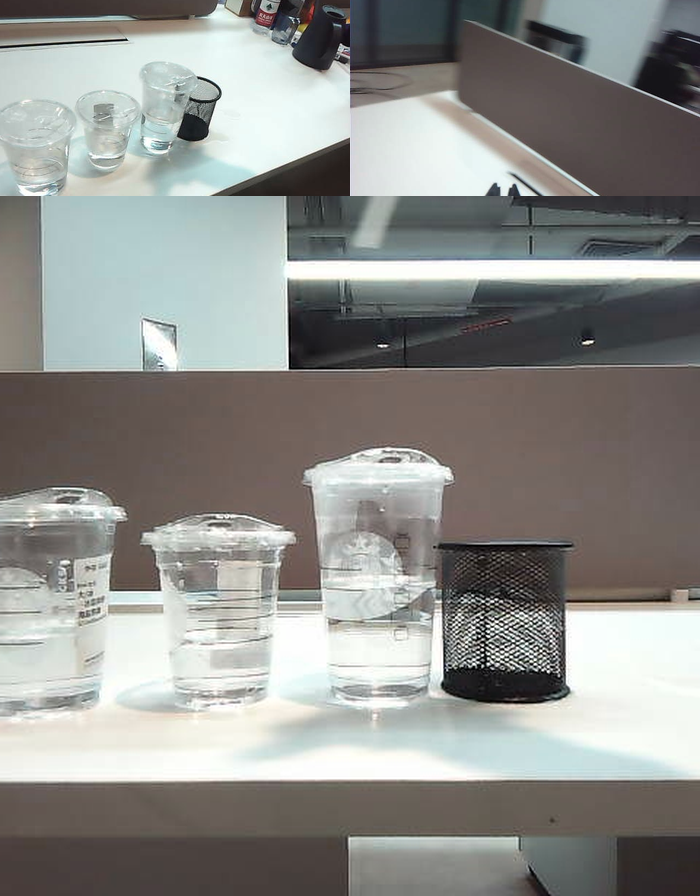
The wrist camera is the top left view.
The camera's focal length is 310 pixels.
Find the true width of the medium coffee cup located at (33, 148).
(A) 33.0 centimeters (B) 13.5 centimeters (C) 21.1 centimeters (D) 8.7 centimeters
-> D
What does the dark jug located at (320, 38) measure across?
(A) 11.7 centimeters (B) 6.3 centimeters
-> A
So how long's the dark jug located at (320, 38)?
(A) 9.9 centimeters (B) 20.4 centimeters (C) 42.2 centimeters (D) 87.1 centimeters
-> B
Give the true size of the medium coffee cup located at (33, 148) along its longest axis.
(A) 9.1 centimeters (B) 6.0 centimeters (C) 13.6 centimeters
-> C
which of the medium coffee cup located at (33, 148) and the dark jug located at (320, 38) does the camera see from farther away
(A) the dark jug (B) the medium coffee cup
-> A
